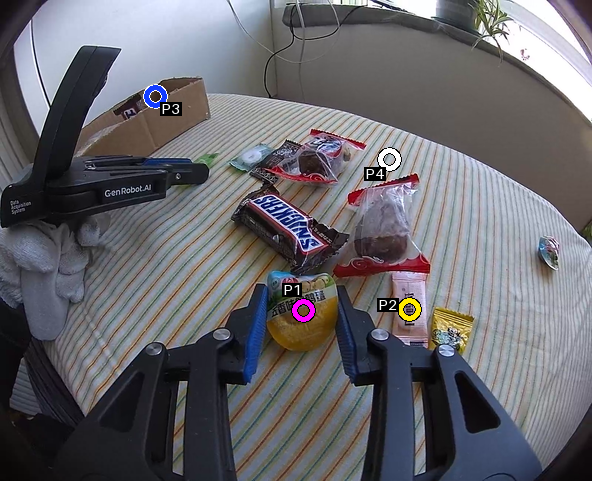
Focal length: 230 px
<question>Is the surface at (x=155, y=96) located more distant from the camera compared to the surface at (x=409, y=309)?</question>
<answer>yep</answer>
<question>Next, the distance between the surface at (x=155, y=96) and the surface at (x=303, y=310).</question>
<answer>44.9 centimeters</answer>
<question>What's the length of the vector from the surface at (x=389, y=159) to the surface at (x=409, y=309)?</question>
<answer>15.1 centimeters</answer>
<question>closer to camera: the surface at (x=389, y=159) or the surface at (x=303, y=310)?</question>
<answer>the surface at (x=303, y=310)</answer>
